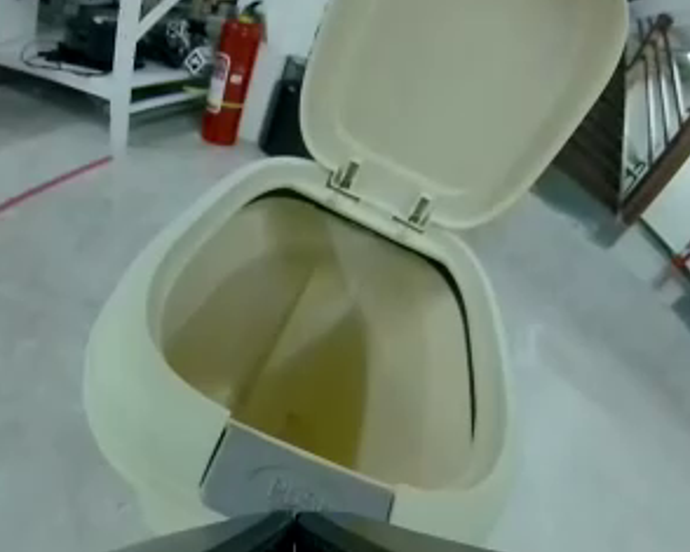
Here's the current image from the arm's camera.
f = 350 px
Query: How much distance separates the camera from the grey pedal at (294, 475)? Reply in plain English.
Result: Around 10 cm.
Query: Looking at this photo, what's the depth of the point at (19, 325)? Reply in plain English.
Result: About 43 cm.
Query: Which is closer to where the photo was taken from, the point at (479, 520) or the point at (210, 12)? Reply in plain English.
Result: That would be the point at (479, 520).
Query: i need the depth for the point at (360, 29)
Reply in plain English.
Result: Looks like 24 cm.
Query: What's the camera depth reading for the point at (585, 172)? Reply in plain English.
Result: 275 cm from the camera.
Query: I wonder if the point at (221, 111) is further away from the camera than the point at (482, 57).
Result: Yes.
